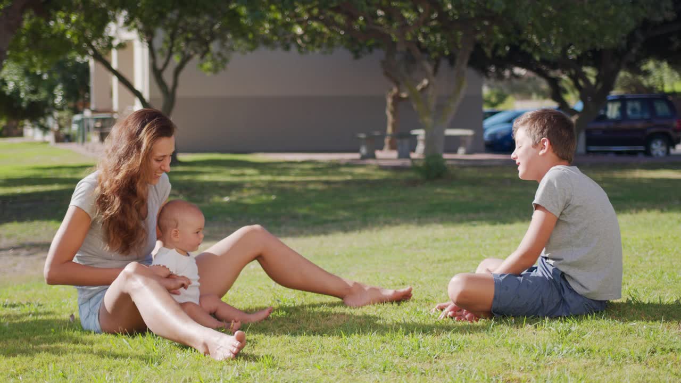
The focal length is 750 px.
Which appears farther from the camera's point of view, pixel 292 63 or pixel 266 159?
pixel 292 63

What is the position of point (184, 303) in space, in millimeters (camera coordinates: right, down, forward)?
(-828, 594, 3965)

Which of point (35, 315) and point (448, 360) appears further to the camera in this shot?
point (35, 315)

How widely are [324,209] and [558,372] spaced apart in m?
9.34

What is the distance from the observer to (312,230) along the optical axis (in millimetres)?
10367

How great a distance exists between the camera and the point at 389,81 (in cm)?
3141

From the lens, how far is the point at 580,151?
2486cm

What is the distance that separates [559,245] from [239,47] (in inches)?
841

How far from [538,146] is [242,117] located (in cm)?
2765

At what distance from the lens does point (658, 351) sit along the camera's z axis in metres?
3.39

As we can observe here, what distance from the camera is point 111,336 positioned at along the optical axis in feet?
13.1

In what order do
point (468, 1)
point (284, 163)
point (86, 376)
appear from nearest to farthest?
point (86, 376) → point (468, 1) → point (284, 163)

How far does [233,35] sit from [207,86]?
10.5 m

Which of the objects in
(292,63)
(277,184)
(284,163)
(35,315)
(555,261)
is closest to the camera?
(555,261)

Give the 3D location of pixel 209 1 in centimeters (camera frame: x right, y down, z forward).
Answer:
(-296, -432, 1697)

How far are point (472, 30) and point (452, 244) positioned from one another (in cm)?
909

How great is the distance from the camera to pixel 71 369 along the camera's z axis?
11.2ft

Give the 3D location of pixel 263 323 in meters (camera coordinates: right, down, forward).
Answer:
(-0.44, 0.75, 4.24)

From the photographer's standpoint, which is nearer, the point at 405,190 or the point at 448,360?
the point at 448,360

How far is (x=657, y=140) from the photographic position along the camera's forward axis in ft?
77.4

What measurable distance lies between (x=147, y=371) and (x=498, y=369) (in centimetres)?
154

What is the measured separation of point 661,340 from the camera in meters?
3.53

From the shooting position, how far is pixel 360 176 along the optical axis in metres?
18.1
